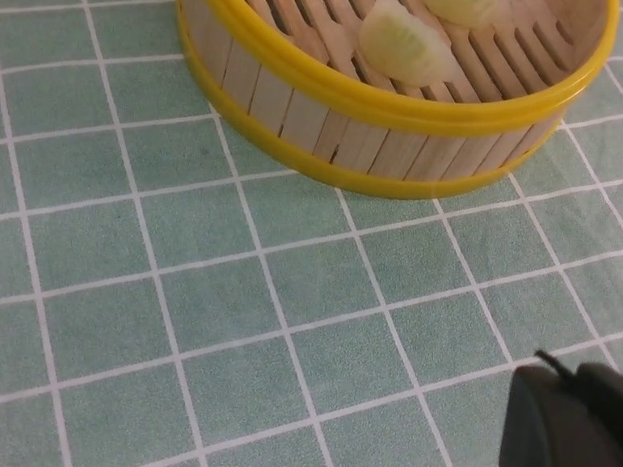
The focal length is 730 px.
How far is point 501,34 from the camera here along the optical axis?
0.395m

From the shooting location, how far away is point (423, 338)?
0.340 metres

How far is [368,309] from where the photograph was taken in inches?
13.38

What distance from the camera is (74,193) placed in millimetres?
322

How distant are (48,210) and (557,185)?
270 mm

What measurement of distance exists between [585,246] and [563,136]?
7.5 cm

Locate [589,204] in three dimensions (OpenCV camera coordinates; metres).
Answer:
(0.153, -0.016, 0.411)

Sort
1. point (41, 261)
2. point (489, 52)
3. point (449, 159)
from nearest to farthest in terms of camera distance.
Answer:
point (41, 261)
point (449, 159)
point (489, 52)

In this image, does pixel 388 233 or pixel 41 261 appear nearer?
pixel 41 261

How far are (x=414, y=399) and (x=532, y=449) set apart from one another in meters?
0.224

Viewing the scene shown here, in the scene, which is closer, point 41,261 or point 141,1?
point 41,261

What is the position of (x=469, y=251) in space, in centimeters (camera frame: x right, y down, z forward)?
(8.0, 0.9, 37.3)

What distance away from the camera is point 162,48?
0.374m

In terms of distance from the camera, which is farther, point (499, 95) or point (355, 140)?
point (499, 95)

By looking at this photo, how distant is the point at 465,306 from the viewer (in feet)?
1.164

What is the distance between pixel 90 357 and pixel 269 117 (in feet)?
0.441

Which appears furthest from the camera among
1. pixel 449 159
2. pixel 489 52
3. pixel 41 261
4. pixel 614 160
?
pixel 614 160

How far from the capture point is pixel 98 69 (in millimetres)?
357

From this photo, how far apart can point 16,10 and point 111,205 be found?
4.77 inches

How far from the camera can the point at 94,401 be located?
0.923 feet

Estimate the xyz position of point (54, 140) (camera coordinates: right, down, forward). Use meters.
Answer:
(-0.118, -0.043, 0.332)

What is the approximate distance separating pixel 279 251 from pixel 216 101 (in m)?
0.082

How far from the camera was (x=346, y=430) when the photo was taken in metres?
0.307
